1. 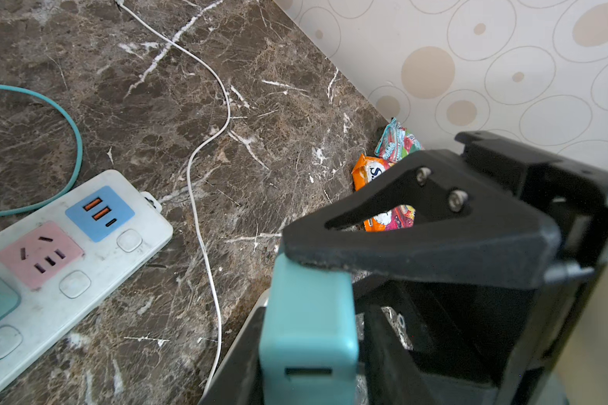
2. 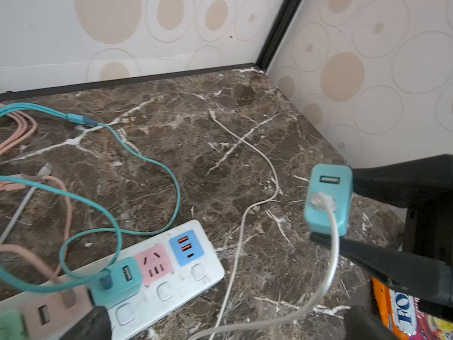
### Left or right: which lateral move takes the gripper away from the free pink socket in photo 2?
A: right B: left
A

